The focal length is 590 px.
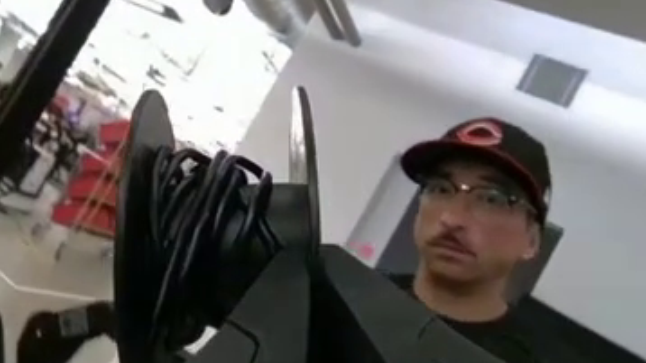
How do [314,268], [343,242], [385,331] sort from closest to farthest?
[385,331]
[314,268]
[343,242]

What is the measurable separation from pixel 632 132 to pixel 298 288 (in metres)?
3.362

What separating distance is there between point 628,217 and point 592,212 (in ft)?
0.500

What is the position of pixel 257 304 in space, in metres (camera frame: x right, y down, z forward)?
(-0.009, 0.016, 0.077)

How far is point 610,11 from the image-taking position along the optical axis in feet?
9.984

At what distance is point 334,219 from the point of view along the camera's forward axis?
3.446 metres

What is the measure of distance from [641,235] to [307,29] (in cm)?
219.5

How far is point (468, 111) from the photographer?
3.367m

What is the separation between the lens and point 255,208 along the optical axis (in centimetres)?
11.1

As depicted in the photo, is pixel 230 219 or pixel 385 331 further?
pixel 230 219

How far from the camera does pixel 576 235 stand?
303.5cm

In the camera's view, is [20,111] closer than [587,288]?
Yes

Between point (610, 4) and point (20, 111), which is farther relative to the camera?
point (610, 4)

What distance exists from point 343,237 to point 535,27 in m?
1.562

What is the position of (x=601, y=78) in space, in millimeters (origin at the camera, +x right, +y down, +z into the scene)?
(1417, -531, 3180)

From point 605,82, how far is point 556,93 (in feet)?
0.749

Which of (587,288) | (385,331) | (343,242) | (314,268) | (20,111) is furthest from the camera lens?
(343,242)

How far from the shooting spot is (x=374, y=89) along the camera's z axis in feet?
11.722

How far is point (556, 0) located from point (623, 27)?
1.126ft

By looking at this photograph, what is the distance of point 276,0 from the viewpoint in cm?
376.2

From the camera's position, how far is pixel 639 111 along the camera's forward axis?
3.086 metres

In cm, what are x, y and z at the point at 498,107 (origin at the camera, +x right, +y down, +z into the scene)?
(94.4, -40.5, 331.7)

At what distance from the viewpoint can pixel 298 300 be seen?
79mm
